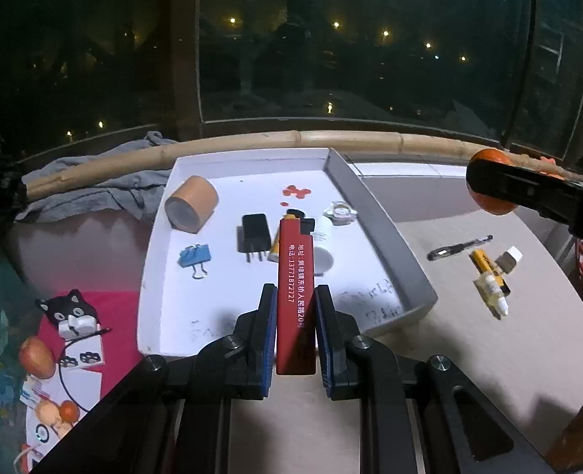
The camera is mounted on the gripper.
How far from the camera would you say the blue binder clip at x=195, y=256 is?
That's 26.3 cm.

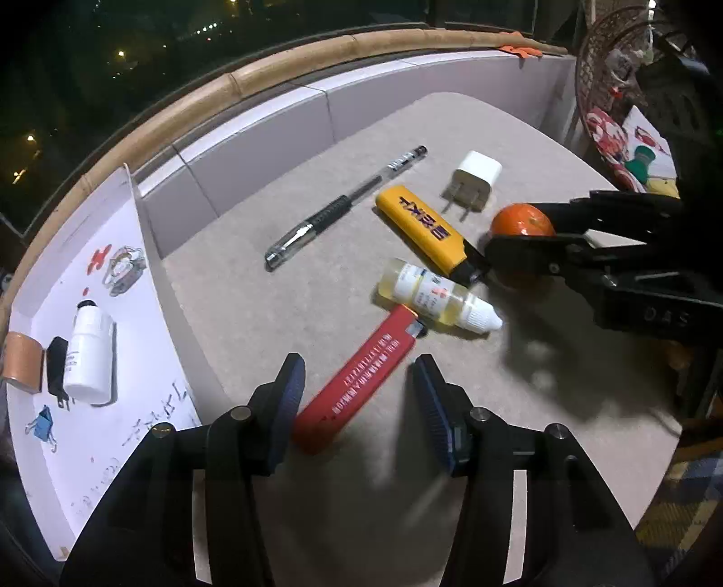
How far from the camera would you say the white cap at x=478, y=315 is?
That's 12.0 cm.

